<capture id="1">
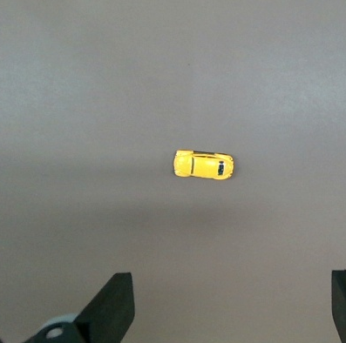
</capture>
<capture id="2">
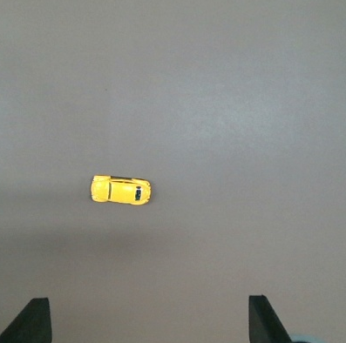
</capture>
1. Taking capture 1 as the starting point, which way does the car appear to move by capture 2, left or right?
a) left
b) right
a
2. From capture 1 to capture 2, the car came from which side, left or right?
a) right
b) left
a
